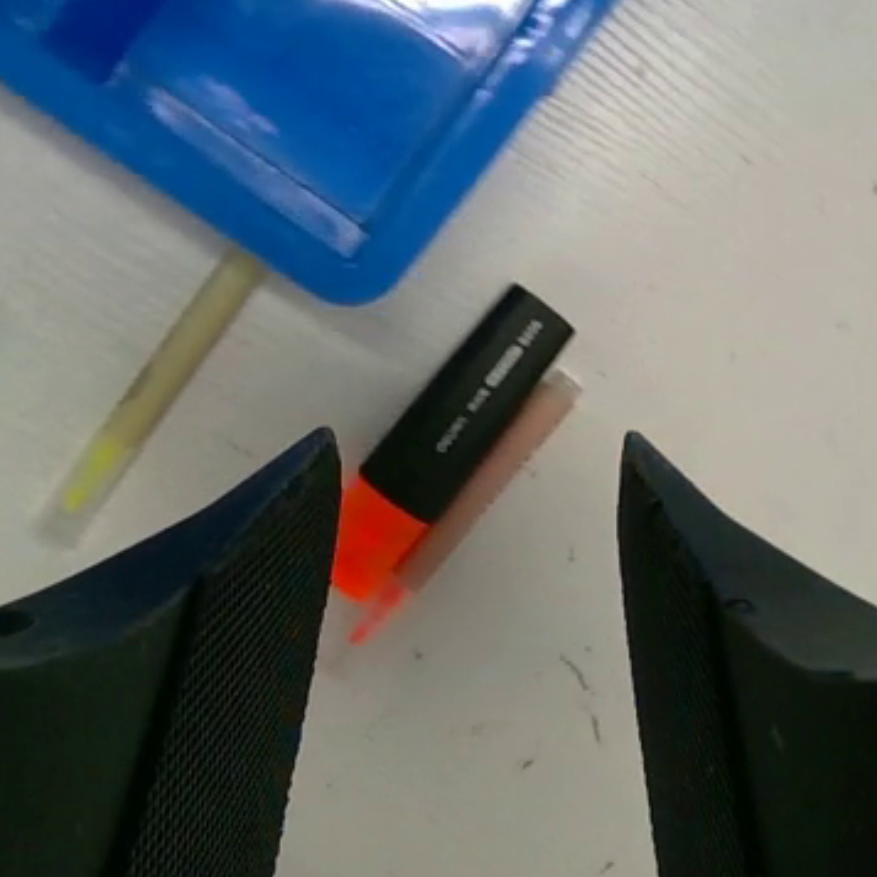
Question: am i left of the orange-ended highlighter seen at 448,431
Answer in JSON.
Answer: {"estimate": false}

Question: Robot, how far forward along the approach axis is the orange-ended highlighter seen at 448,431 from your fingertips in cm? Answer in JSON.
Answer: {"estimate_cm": 7.6}

